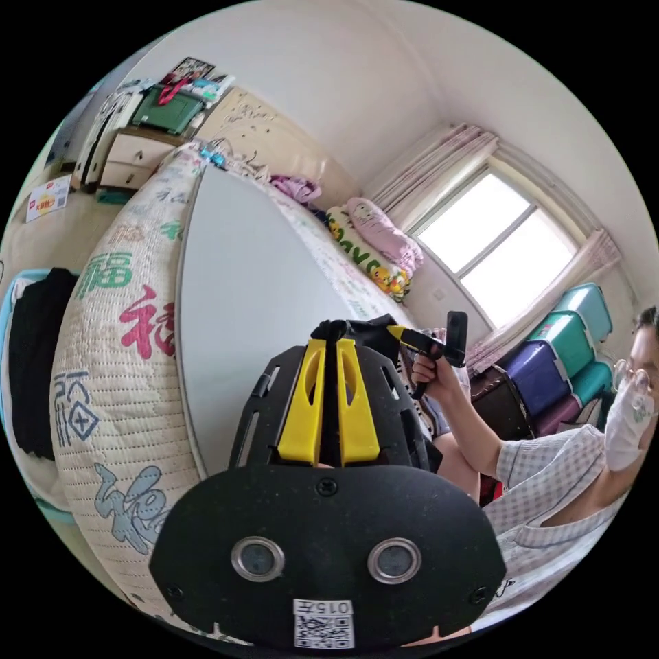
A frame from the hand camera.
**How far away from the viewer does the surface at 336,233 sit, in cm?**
Roughly 166.7 centimetres.

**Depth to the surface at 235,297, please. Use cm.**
Roughly 31.4 centimetres.

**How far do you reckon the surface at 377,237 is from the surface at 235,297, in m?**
Roughly 1.512 metres.

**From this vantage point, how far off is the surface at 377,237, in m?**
Roughly 1.494 metres.

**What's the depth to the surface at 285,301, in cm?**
Roughly 42.2 centimetres.

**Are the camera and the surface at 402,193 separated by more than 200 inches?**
No.

